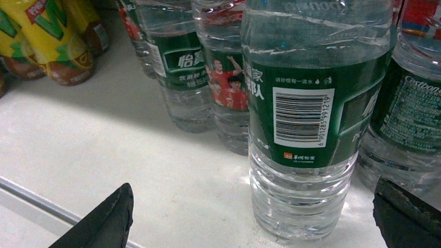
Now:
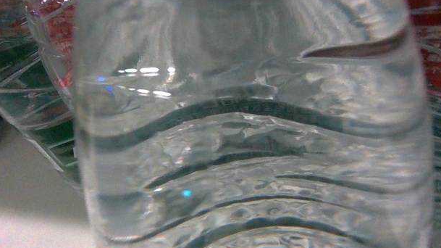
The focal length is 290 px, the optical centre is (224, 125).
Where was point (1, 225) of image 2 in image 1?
[99, 123]
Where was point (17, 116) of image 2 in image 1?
[150, 25]
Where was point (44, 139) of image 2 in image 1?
[161, 47]
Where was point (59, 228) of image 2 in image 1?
[141, 132]
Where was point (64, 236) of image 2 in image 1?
[144, 138]
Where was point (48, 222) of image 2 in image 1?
[133, 128]
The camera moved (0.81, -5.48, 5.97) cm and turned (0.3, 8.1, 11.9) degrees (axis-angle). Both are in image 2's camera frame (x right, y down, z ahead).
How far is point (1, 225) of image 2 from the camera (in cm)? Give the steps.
In image 1: (99, 123)
Lens distortion: small
Without the rotation = (99, 123) rotated by (-0.3, -8.1, -11.9) degrees = (50, 157)
Disparity in y = 157 − 225 = -68 px
Pixels from centre = 157 − 125 = 32 px
Depth = (focal length × move down − pixels from centre × move ahead) / disparity = (290 × (-5.48) − 32 × 5.97) / (-68) = (-1589.2 − 191.04) / (-68) = -1780.24 / (-68) = 26.2 cm
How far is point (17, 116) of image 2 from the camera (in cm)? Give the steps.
In image 1: (150, 25)
Lens distortion: small
Without the rotation = (150, 25) rotated by (-0.3, -8.1, -11.9) degrees = (84, 44)
Disparity in y = 44 − 116 = -72 px
Pixels from centre = 44 − 125 = -81 px
Depth = (focal length × move down − pixels from centre × move ahead) / disparity = (290 × (-5.48) − (-81) × 5.97) / (-72) = (-1589.2 − (-483.57)) / (-72) = -1105.63 / (-72) = 15.4 cm
